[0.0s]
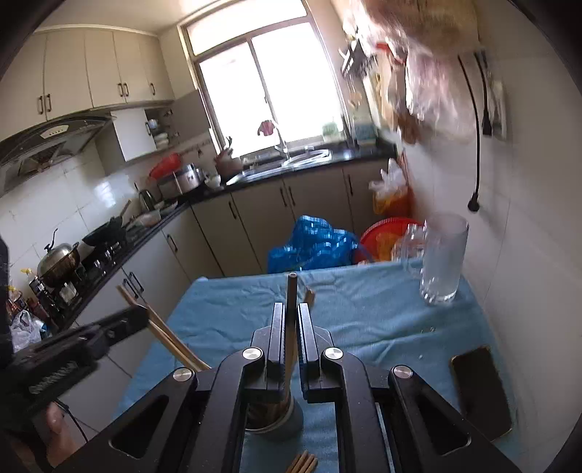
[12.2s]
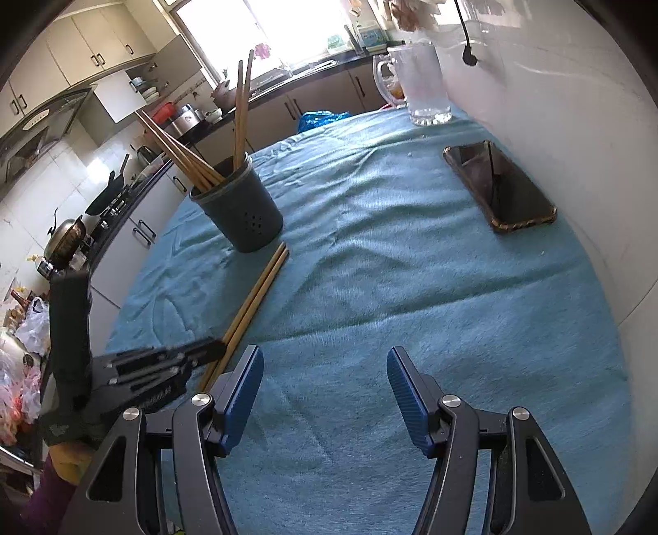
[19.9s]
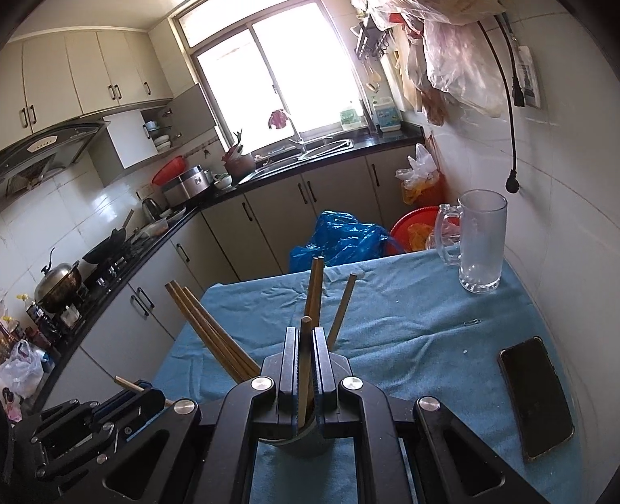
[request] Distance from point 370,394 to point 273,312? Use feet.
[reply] The real-world distance between point 273,312 and point 370,394 is approximately 1.4 feet.
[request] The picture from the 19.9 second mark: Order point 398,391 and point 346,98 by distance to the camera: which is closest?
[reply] Comparing how far point 398,391 and point 346,98 are from the camera, the nearer is point 398,391.
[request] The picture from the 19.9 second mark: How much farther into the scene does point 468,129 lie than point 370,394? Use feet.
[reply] Behind point 370,394, at a greater camera distance, sits point 468,129, by 1.7 feet.
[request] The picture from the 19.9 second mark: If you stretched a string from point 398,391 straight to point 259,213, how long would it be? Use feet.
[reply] A straight line from point 398,391 to point 259,213 would be 4.5 feet long.
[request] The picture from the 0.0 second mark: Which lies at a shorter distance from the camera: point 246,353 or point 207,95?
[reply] Between point 207,95 and point 246,353, the nearer to the camera turns out to be point 246,353.
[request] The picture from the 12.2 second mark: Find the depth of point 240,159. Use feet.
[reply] Point 240,159 sits 0.8 feet from the camera.
